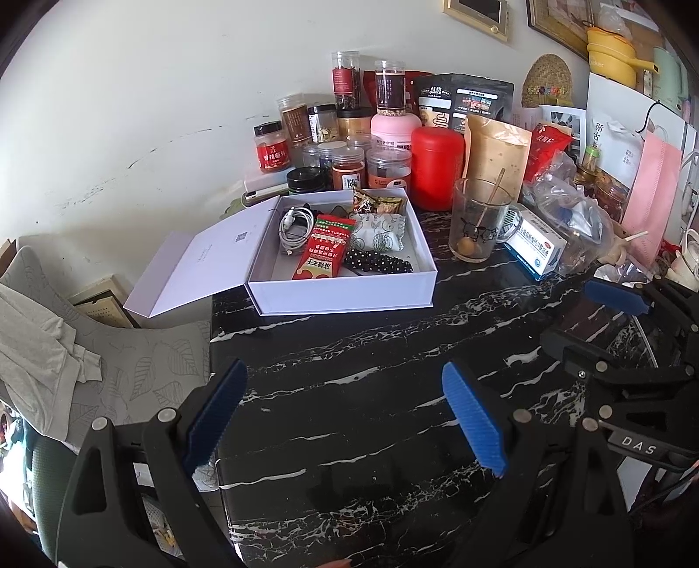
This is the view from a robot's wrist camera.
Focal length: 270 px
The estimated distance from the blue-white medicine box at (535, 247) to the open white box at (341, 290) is 30.7cm.
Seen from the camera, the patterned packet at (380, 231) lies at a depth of 38.4cm.
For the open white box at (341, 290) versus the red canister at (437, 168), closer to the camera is the open white box.
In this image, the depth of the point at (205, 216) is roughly 60.7cm.
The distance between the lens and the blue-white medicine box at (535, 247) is 33.8cm.
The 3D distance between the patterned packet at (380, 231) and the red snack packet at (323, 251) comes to 8.7cm.
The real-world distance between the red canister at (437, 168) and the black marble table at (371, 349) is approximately 34.0cm.
